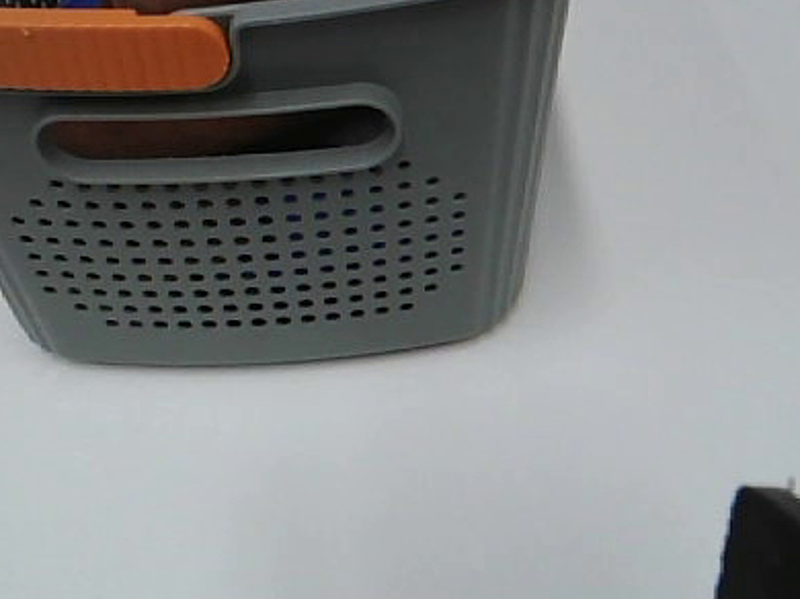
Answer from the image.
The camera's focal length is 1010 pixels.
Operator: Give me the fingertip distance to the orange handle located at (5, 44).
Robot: 0.235 m
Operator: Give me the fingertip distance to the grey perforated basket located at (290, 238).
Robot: 0.265 m
